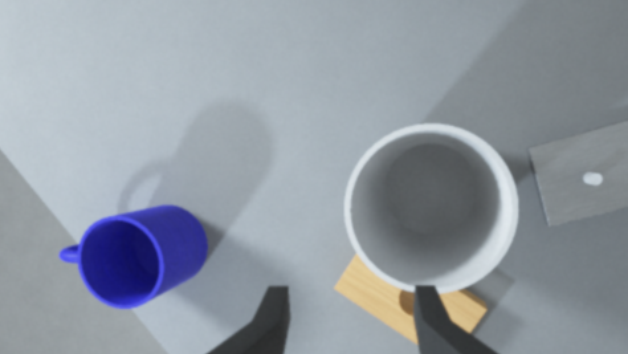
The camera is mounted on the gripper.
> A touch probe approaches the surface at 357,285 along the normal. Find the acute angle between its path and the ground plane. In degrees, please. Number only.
90
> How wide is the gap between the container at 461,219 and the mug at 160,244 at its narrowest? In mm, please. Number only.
161
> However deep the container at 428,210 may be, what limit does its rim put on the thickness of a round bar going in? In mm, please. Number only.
88
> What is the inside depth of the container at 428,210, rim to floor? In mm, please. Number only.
142
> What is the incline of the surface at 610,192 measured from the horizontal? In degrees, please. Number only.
0
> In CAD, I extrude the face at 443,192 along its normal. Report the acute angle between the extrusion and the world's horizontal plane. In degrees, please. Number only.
90
